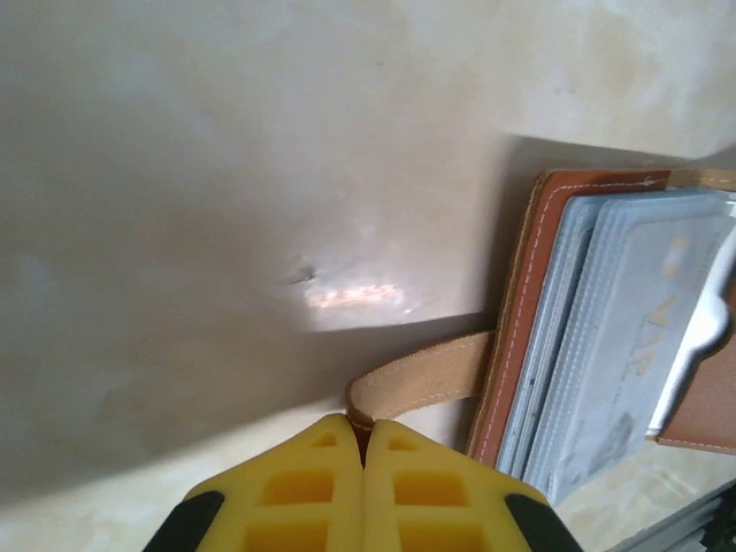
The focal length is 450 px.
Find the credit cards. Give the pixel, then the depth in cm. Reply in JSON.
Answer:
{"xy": [627, 334], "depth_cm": 12.2}

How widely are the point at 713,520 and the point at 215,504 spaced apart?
39.3 centimetres

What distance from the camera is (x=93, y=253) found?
0.07m

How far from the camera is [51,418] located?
7.9 cm

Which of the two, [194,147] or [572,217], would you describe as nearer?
[194,147]

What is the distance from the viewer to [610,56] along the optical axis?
4.22 inches

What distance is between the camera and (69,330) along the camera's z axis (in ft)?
0.24

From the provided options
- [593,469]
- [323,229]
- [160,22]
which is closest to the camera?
[160,22]

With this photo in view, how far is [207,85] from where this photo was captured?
0.07 metres

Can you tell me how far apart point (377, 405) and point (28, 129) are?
8.6cm

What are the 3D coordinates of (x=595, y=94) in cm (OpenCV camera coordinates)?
(5.7, -4.5, 11.0)

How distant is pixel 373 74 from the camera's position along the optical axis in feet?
0.27

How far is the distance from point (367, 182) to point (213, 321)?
1.59 inches

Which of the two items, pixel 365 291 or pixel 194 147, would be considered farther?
pixel 365 291

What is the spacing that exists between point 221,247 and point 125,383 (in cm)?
3.1

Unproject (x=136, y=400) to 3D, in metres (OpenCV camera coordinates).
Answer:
(-0.042, 0.023, 0.085)

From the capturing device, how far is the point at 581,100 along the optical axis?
10.8 centimetres

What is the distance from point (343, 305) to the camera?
3.88 inches
